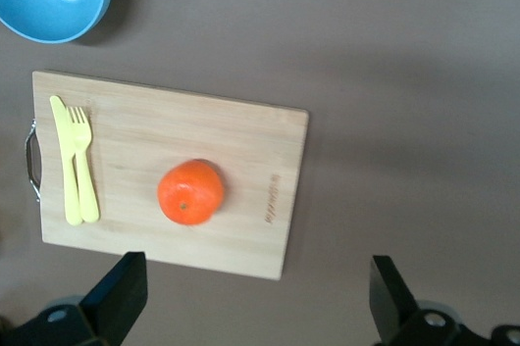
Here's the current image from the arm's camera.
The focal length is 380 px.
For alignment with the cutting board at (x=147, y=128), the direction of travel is left.
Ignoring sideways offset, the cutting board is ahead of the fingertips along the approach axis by 11.8 inches.
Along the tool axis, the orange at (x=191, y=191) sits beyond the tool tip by 10.2 inches.
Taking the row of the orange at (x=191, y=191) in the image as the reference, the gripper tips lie below it.
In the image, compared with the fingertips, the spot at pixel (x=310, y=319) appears lower.
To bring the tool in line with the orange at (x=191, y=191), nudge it left.
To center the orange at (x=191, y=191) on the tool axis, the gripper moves 3.6 inches left and 1.0 inches down.
